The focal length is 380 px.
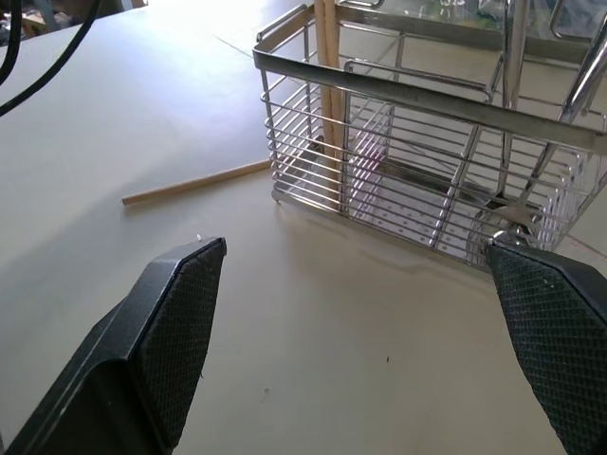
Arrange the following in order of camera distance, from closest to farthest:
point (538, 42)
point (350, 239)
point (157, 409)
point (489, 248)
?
point (157, 409) < point (489, 248) < point (538, 42) < point (350, 239)

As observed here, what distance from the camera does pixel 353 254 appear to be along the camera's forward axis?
0.967 ft

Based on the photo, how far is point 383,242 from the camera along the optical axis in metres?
0.302

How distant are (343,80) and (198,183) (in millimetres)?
199

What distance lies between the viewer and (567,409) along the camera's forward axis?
6.8 cm

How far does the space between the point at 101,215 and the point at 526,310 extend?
34.3 centimetres

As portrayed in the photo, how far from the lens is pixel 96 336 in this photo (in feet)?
0.199

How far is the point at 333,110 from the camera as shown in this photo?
0.283 metres

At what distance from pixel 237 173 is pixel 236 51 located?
28.1cm

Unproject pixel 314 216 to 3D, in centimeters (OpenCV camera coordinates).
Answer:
(1.3, -1.0, 32.4)

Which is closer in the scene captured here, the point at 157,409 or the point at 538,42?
the point at 157,409

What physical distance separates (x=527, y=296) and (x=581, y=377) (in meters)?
0.021

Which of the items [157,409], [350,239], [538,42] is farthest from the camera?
[350,239]

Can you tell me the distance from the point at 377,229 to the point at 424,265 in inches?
1.79

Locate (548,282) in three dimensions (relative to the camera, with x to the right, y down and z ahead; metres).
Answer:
(0.051, 0.011, 0.075)

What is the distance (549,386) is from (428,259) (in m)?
0.220

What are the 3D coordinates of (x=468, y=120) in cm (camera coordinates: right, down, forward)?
(8.4, -5.3, 18.3)

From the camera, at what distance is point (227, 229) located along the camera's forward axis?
31.9 centimetres

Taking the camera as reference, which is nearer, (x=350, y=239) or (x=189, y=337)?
(x=189, y=337)

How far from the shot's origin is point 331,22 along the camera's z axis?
0.261 m

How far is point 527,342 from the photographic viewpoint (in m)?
0.081

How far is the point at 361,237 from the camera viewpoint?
30.7 cm
